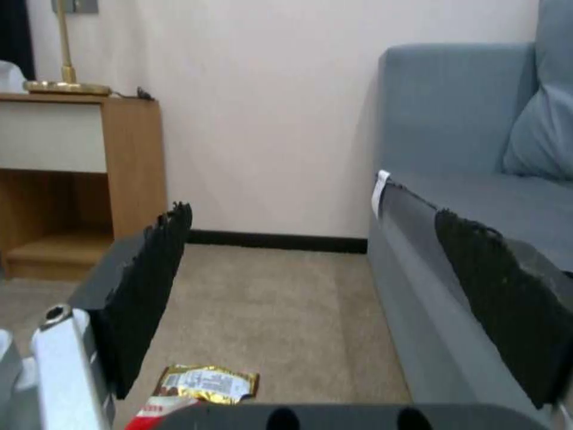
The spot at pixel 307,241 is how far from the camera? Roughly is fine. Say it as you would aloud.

forty-seven inches

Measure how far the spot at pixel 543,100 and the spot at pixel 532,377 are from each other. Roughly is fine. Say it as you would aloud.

thirty-nine inches

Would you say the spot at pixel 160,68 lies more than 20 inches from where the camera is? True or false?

true

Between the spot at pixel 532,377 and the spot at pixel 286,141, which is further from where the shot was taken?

the spot at pixel 286,141

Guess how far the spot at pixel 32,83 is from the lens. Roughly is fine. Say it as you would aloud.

thirty-four inches

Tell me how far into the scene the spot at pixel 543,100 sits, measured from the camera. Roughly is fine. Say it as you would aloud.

thirty-one inches

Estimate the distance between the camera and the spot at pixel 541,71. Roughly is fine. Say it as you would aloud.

thirty-three inches

